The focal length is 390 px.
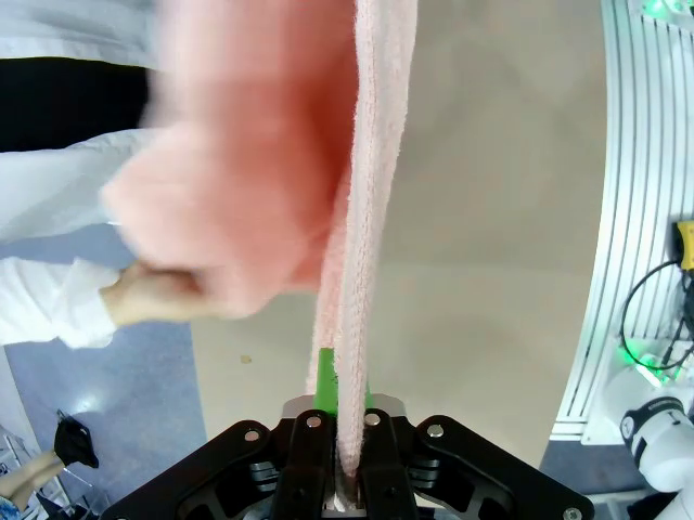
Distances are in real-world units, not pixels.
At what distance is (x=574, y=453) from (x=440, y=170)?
1.856m

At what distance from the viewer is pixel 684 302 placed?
534mm

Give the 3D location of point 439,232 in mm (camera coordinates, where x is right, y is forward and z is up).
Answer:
(120, 489, 43)

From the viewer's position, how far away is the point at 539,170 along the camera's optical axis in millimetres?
442

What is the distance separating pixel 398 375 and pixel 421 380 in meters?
0.034

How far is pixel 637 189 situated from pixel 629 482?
203.8cm

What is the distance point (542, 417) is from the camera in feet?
1.695

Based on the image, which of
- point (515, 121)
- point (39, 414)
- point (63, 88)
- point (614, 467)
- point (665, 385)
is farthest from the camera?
point (39, 414)

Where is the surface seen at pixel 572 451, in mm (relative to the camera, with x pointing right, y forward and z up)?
(1137, 1593, -930)

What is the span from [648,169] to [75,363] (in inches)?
109.73

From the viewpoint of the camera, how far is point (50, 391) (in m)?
2.191

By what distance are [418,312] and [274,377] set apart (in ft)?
0.820

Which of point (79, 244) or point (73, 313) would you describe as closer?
point (73, 313)

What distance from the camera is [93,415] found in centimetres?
209.8

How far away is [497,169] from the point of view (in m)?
0.454

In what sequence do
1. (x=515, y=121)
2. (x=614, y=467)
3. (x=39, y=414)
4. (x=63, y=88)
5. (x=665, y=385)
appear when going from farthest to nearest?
(x=39, y=414)
(x=614, y=467)
(x=665, y=385)
(x=515, y=121)
(x=63, y=88)

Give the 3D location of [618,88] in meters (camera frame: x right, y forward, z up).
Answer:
(0.453, 0.493, 0.296)

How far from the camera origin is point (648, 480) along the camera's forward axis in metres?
0.409

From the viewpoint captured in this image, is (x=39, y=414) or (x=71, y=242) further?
(x=39, y=414)

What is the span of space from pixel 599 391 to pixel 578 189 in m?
0.433

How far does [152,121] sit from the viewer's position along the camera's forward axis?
0.475m

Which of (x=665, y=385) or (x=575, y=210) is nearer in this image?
(x=575, y=210)

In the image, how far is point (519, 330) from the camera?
1.624ft
